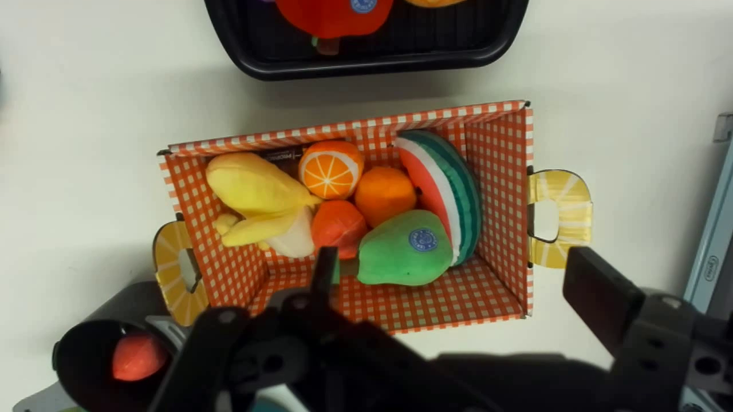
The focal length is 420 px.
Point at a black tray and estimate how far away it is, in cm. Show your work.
Pixel: (456, 36)
Endpoints: (220, 40), (512, 40)
Size in the image = 512 - 220 = 292 px
Real size ~ 23.2 cm
Distance from the camera = focal length * real size / size in the image = 420 * 23.2 / 292 = 33.4 cm
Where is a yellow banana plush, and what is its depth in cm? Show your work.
Pixel: (253, 186)
Endpoints: (217, 195), (312, 212)
Size in the image = sqrt((312 - 217)**2 + (212 - 195)**2) = 97 px
Real size ~ 7.8 cm
Distance from the camera = focal length * real size / size in the image = 420 * 7.8 / 97 = 33.8 cm
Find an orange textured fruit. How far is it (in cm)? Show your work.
Pixel: (332, 162)
Endpoints: (299, 170), (362, 170)
Size in the image = 362 - 299 = 63 px
Real size ~ 5.4 cm
Distance from the camera = focal length * real size / size in the image = 420 * 5.4 / 63 = 36.0 cm
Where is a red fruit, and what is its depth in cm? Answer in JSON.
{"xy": [141, 353], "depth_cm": 40.2}
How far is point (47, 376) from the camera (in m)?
0.481
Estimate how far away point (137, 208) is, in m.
0.408
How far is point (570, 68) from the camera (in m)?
0.376
